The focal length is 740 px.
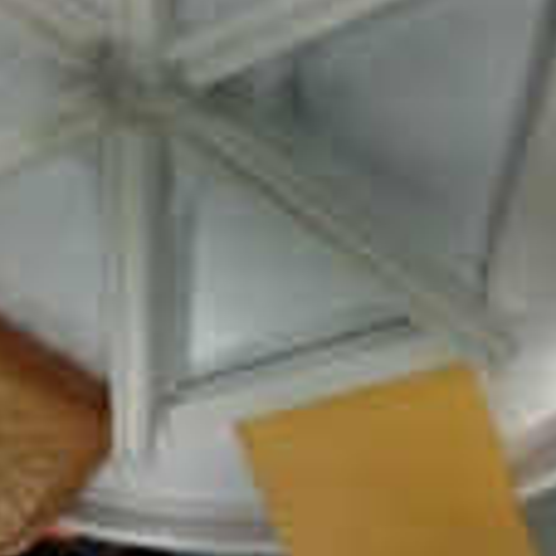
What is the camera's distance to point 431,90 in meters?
0.14

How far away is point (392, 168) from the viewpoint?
0.15 metres

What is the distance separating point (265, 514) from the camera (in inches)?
8.19

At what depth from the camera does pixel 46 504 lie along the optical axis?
192 mm

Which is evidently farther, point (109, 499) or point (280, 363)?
point (109, 499)

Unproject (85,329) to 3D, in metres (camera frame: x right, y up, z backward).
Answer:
(-0.047, -0.013, -0.184)

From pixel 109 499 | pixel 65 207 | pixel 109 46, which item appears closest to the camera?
pixel 109 46

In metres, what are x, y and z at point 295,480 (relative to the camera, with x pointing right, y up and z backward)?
(0.004, -0.050, -0.183)

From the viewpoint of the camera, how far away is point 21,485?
190 millimetres

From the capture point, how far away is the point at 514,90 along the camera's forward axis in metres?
0.14

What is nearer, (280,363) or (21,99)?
(21,99)

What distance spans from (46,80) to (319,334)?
8.0 centimetres

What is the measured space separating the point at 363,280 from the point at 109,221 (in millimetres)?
60

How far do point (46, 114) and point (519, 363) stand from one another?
11.7 cm

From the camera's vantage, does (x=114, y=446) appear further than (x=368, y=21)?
Yes

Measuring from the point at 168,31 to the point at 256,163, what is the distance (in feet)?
0.09

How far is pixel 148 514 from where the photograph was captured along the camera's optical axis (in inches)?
8.39

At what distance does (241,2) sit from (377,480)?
11.4cm

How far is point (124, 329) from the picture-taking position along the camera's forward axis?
161mm

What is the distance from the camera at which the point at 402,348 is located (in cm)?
16.5

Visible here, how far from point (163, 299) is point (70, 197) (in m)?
0.03

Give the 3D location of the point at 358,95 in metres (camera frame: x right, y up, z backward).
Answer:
(0.016, 0.036, -0.147)

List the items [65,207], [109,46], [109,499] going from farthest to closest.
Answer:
[109,499] → [65,207] → [109,46]
